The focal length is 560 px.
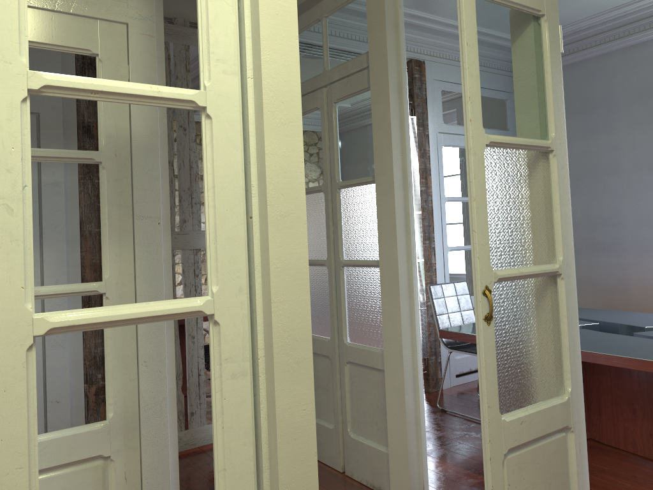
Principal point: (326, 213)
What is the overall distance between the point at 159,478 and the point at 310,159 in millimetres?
1959

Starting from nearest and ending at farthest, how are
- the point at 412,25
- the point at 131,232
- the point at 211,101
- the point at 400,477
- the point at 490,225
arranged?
the point at 211,101 < the point at 490,225 < the point at 131,232 < the point at 400,477 < the point at 412,25

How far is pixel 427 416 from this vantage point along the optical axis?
405 centimetres

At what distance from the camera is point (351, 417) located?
10.1 feet

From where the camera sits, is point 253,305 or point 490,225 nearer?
point 253,305

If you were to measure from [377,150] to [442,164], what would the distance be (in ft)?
7.55

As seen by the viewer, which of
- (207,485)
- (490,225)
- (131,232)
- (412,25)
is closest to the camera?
(490,225)

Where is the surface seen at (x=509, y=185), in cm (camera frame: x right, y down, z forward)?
(60, -9, 185)

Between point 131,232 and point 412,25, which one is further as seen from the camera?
point 412,25

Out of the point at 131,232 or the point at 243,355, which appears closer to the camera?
the point at 243,355

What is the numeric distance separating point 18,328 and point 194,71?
4.88 meters

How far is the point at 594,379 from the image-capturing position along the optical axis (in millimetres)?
3431

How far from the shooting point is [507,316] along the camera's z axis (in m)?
1.80

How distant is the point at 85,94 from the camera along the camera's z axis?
1068 millimetres

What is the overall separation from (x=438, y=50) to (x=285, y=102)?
13.1 ft

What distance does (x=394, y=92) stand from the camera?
2.66m

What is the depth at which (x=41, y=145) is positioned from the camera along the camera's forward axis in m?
3.16

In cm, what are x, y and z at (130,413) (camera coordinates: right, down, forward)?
(-66, 67, 189)

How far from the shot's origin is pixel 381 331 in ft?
9.40

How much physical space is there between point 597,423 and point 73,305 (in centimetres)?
318

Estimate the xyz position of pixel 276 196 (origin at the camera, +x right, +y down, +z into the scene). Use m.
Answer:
(-0.11, -0.04, 1.23)

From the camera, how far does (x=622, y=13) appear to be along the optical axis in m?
4.49

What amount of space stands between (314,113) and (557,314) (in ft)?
6.18
